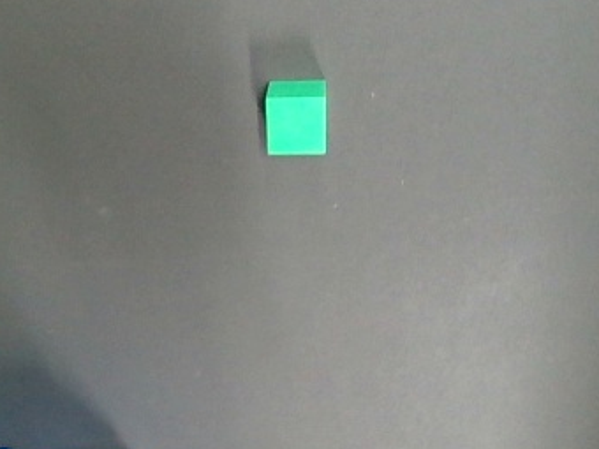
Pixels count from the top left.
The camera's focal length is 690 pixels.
Prompt: I'm about to grab the green cube. How wide is it? Don't use digits.
Response: Four centimetres.

Prompt: Could you estimate how far the green cube is from the camera? Don't use digits.
Response: Forty centimetres.

